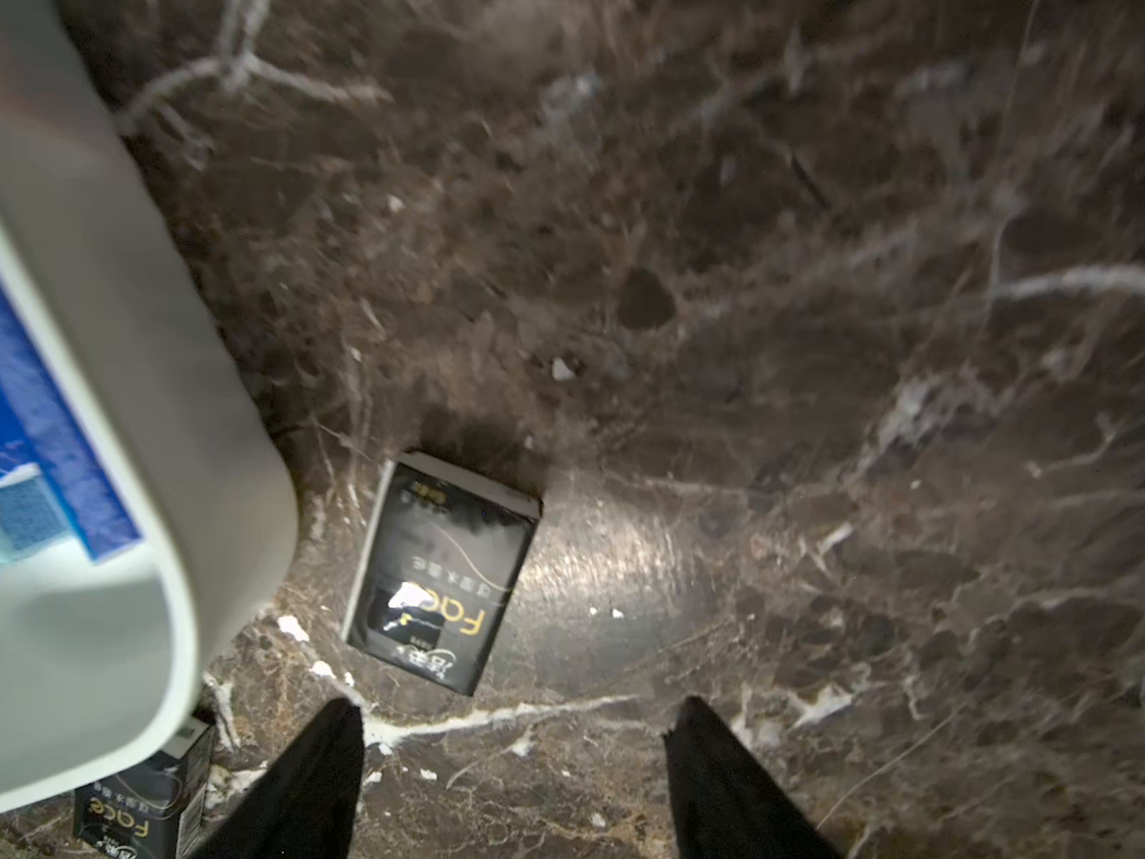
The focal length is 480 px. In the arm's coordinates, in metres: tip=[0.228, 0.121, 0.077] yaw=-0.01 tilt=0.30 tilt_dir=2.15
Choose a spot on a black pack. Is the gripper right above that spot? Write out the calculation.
Black pack: at (441, 573)
Spot straight below the gripper: (547, 556)
Error right in the image ≈ -0.029 m
Error up in the image ≈ 0.003 m
Image right, in the arm's axes = (cos(yaw), sin(yaw)) = (cos(-0.01), sin(-0.01)) = (1.000, -0.010)
Image up, in the arm's axes = (-sin(yaw), cos(yaw)) = (0.010, 1.000)
Move = error right * image right + error up * image up = -0.029 * (1.000, -0.010) + 0.003 * (0.010, 1.000) = (-0.029, 0.003) m
Goal = tip + move = (0.228, 0.121) + (-0.029, 0.003) = (0.199, 0.124) m
Distance to move = sqrt((-0.029)^2 + 0.003^2) = 0.029 m
Lined up (within 0.02 m)? 0.029 >= 0.02, so no
